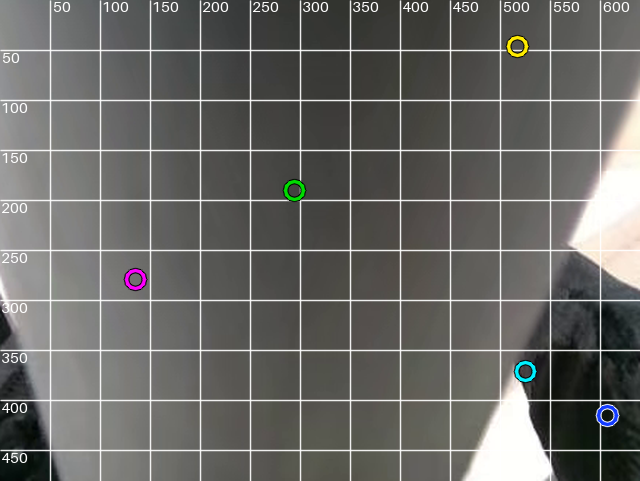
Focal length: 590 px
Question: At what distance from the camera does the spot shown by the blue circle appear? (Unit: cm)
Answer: It's about 6.8 cm away.

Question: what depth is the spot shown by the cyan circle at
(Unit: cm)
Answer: Roughly 8.4 cm.

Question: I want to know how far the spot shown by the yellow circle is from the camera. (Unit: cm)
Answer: Roughly 4.0 cm.

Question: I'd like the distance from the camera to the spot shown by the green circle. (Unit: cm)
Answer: Somewhere near 4.3 cm.

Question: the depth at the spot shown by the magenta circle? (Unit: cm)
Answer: 4.8 cm or so.

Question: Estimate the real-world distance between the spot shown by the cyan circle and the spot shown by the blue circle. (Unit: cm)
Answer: About 1.6 cm apart.

